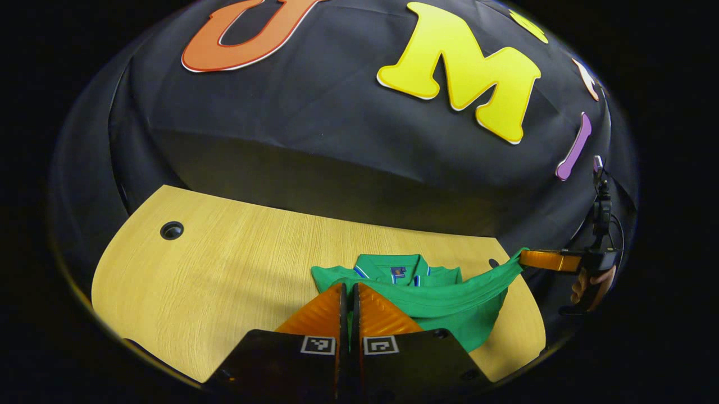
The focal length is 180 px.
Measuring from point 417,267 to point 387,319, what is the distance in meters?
0.27

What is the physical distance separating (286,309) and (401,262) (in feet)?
0.78

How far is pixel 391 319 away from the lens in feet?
0.28

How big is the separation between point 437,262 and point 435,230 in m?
0.12

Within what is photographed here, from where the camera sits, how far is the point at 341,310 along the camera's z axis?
0.10 meters

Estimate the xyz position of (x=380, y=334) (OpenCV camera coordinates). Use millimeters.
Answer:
(12, 76, 72)

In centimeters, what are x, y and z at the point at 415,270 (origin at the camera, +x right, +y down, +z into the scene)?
(11.3, 14.4, 32.2)

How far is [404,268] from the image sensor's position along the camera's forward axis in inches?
12.92

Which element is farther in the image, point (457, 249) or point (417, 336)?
point (457, 249)

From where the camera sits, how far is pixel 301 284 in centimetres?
25.9

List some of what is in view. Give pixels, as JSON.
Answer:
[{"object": "shirt", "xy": [444, 300]}, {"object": "table", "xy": [224, 269]}]

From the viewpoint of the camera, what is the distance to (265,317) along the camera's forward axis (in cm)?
19.4

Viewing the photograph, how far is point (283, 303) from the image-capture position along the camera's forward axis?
0.727ft

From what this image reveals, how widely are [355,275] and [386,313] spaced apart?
0.20 m

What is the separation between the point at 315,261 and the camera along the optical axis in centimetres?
30.4

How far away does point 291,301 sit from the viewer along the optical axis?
22.9 cm
